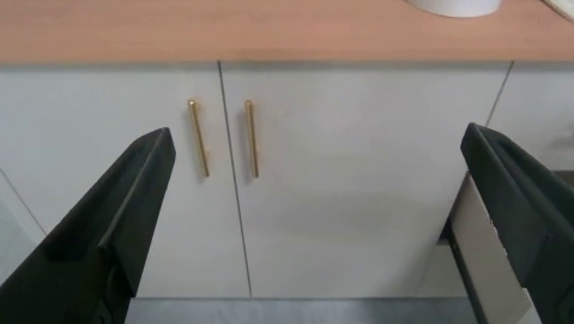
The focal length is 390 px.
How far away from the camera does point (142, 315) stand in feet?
3.464

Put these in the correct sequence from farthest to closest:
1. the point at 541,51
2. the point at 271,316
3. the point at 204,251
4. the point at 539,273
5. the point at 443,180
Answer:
the point at 271,316 > the point at 204,251 > the point at 443,180 > the point at 541,51 > the point at 539,273

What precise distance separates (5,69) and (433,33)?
56.3 centimetres

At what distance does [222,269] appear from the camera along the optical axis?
2.933ft

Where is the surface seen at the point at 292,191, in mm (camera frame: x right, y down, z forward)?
(10, 52, 701)

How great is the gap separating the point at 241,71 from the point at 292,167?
0.661 feet

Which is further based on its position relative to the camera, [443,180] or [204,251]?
[204,251]

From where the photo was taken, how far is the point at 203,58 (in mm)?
495

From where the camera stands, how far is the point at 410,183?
0.696 meters

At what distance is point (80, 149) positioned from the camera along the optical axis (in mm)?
615

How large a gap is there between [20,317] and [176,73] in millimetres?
480

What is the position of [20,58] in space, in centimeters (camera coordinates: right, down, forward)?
(-33.3, -13.0, 49.0)

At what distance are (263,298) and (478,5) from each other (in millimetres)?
866

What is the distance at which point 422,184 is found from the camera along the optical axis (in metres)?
0.700

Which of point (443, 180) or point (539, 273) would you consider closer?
point (539, 273)

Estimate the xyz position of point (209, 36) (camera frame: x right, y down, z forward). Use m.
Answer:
(-0.102, -0.164, 0.513)

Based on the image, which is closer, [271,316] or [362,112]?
[362,112]

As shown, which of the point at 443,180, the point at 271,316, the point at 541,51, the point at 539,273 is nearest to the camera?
the point at 539,273

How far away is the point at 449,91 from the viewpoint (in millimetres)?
555

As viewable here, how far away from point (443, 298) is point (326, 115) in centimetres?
77.3

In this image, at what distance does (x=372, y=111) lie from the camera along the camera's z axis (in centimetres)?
57.5

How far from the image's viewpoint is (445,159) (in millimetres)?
656

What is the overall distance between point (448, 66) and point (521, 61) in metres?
0.101
